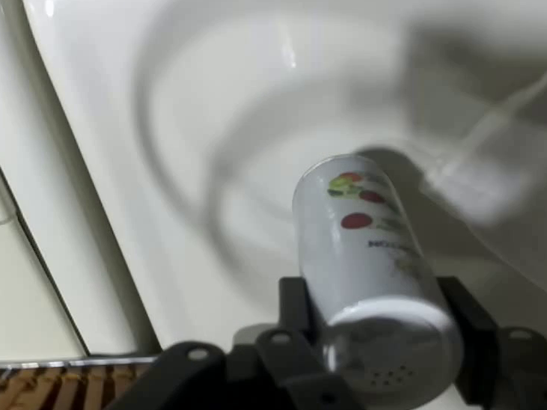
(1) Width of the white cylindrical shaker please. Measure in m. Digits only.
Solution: 0.035
